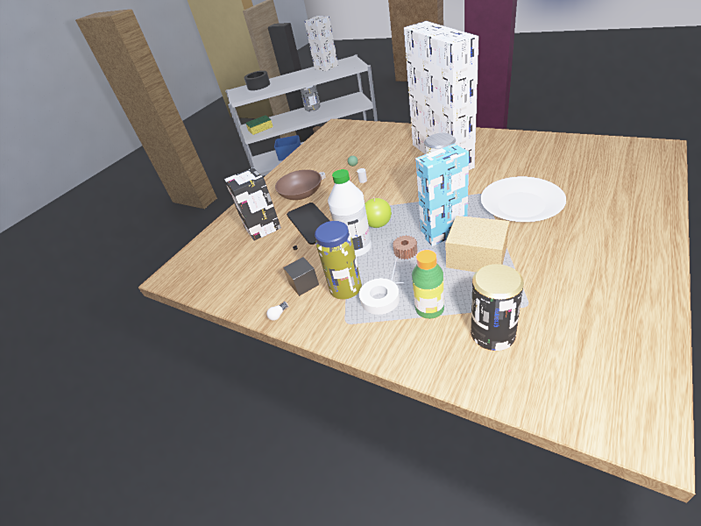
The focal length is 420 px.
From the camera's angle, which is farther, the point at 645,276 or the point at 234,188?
the point at 234,188

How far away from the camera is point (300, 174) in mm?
1078

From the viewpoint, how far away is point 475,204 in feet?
2.949

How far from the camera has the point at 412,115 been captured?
1.080 metres

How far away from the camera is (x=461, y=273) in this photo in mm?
756

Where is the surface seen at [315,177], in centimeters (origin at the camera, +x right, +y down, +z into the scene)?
(-8.8, -21.6, 106.1)

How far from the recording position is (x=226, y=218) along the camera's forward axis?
1.027m

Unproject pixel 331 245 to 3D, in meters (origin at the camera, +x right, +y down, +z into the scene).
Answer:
(-0.030, -0.027, 0.669)

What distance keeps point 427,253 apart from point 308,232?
0.349m

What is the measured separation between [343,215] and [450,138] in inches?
11.91

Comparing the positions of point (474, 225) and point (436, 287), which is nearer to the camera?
point (436, 287)

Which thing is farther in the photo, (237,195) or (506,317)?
(237,195)

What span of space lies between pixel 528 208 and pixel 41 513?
185.7 cm

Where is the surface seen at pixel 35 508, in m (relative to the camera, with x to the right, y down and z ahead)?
(-1.118, 0.869, 1.487)

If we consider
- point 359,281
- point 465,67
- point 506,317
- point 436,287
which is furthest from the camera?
point 465,67

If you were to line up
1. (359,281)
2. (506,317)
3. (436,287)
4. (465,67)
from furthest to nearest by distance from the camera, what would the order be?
(465,67) → (359,281) → (436,287) → (506,317)

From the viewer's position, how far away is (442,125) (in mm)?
956

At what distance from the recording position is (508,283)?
557 mm

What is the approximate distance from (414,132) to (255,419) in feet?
3.895

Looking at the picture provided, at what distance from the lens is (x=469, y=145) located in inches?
37.89

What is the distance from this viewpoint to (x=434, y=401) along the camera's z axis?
595 mm

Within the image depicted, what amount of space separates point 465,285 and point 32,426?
194.5 cm

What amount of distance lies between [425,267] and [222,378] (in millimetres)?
1400
